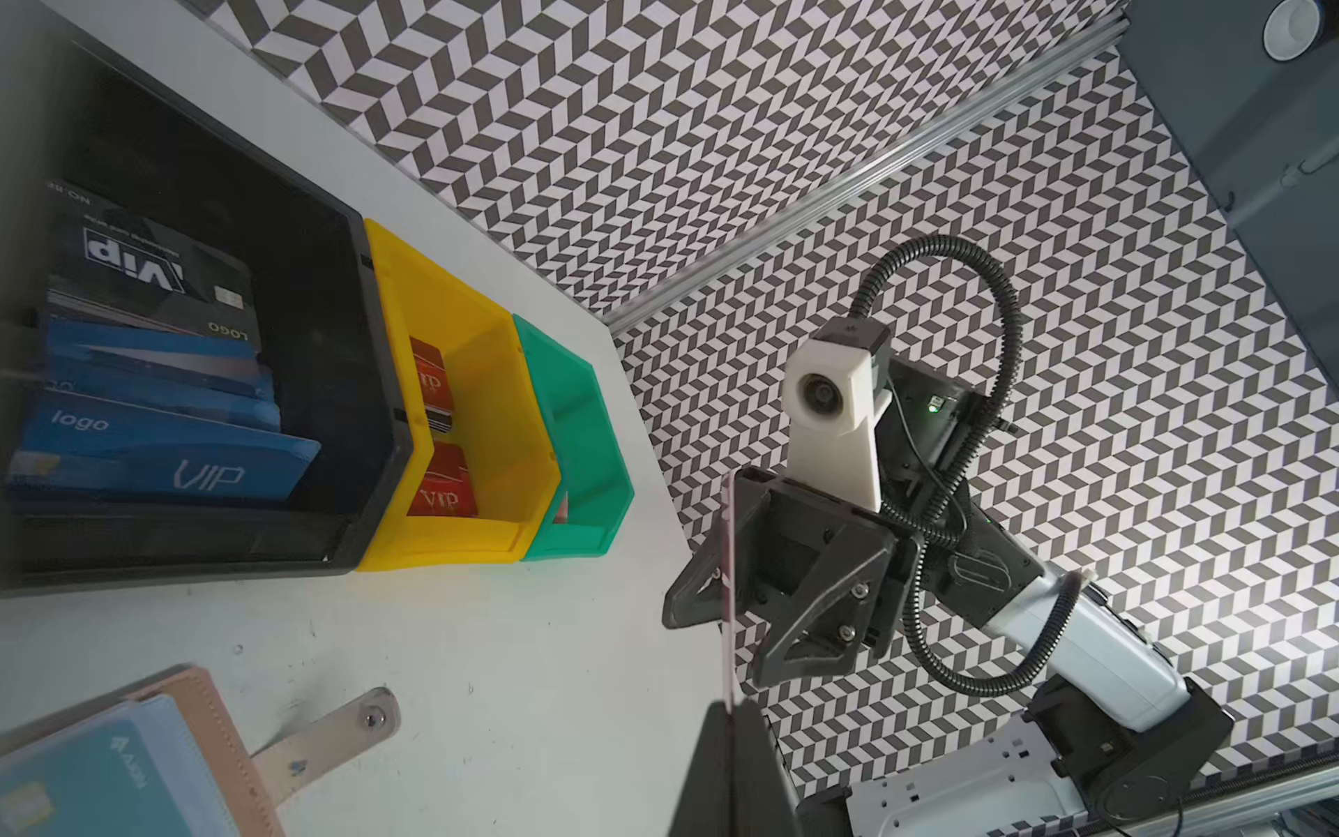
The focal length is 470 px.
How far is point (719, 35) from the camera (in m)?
0.531
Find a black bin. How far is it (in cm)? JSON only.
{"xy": [180, 550], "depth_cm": 17.4}
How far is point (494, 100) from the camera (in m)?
0.480
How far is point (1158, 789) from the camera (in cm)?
34.5
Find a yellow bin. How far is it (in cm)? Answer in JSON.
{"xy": [448, 539], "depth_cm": 28.9}
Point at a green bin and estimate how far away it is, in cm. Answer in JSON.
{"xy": [572, 539], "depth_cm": 41.5}
